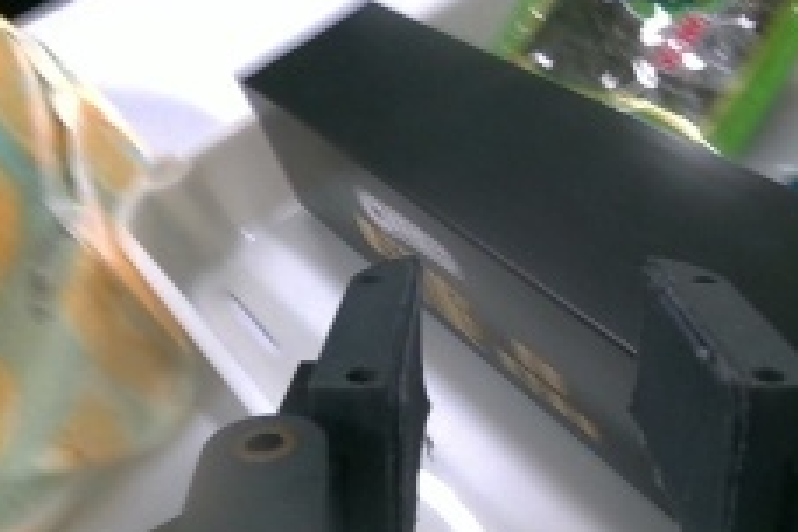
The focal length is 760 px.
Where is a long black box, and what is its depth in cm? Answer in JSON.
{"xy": [456, 162], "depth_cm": 17.2}
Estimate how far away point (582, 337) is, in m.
0.140
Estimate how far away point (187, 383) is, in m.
0.211
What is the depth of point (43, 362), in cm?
19.0
